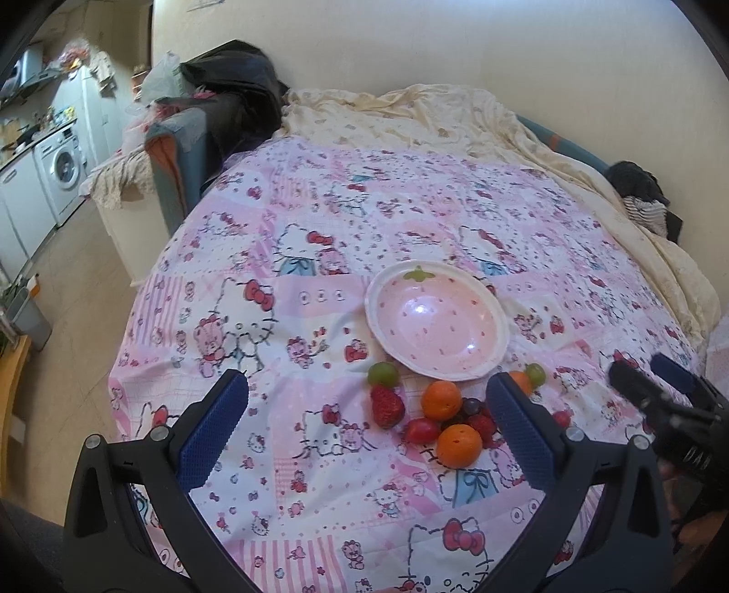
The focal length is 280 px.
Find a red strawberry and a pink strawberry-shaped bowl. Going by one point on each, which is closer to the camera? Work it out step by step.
Red strawberry: at (388, 408), depth ≈ 24.9 cm
Pink strawberry-shaped bowl: at (431, 315), depth ≈ 38.2 cm
Comparison: 24.9 < 38.2
Closer to the camera: red strawberry
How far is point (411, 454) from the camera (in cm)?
24.1
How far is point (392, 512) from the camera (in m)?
0.178
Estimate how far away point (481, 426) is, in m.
0.246
